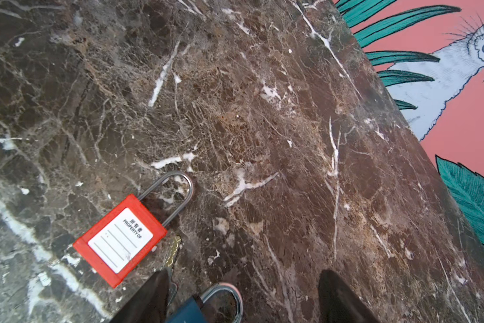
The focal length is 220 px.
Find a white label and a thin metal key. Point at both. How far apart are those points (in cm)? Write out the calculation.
White label: at (125, 235), depth ≈ 15.3 cm
Thin metal key: at (173, 249), depth ≈ 18.1 cm
Gap across the image ≈ 3.2 cm
Depth gap = 18.1 - 15.3 = 2.8 cm
Straight-line distance = sqrt(gap across the image^2 + depth gap^2) = sqrt(3.2^2 + 2.8^2) = 4.3 cm
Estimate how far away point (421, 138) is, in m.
0.415
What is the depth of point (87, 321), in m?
0.147
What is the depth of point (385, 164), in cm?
32.4
